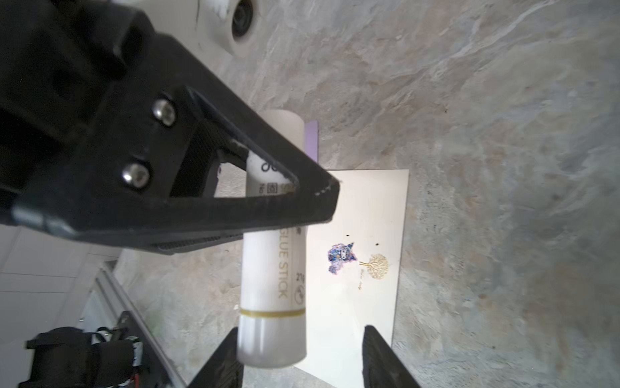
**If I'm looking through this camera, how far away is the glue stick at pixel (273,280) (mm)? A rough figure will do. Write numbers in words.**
Seventy-six millimetres

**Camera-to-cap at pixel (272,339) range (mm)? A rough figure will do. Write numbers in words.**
Seventy-two millimetres

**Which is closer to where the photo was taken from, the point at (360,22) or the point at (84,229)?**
The point at (84,229)

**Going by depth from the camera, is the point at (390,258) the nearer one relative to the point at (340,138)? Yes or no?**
Yes

